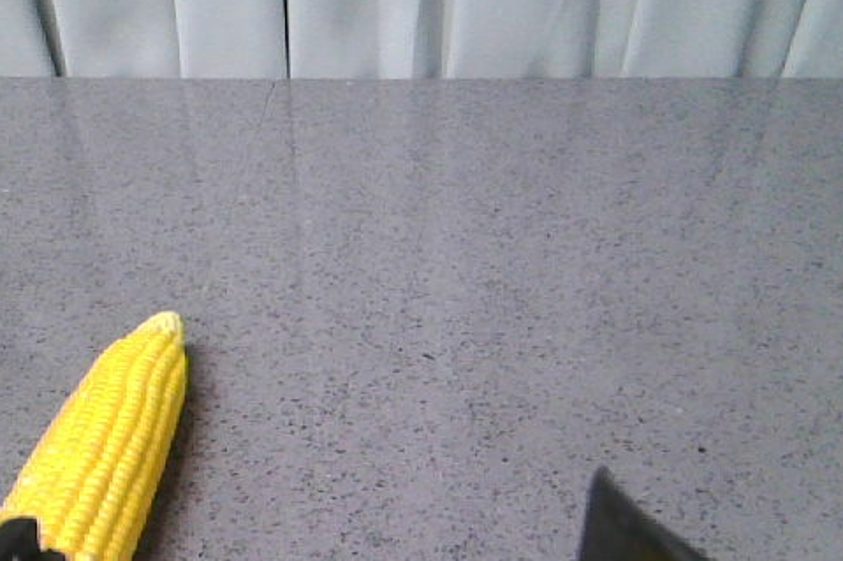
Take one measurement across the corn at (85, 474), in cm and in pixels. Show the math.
Real size ≈ 4.8 cm
Endpoints: (31, 455), (153, 499)
Apparent size = sqrt((153 - 31)^2 + (499 - 455)^2) = 130 px
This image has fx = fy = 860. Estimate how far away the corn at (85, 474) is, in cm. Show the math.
Distance = focal length * real size / apparent size = 860 * 4.8 / 130 = 31.8 cm
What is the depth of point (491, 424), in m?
0.389
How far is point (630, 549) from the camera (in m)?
0.098
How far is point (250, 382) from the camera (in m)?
0.419
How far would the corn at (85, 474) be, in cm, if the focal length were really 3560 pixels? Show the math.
Distance = focal length * real size / apparent size = 3560 * 4.8 / 130 = 131.4 cm
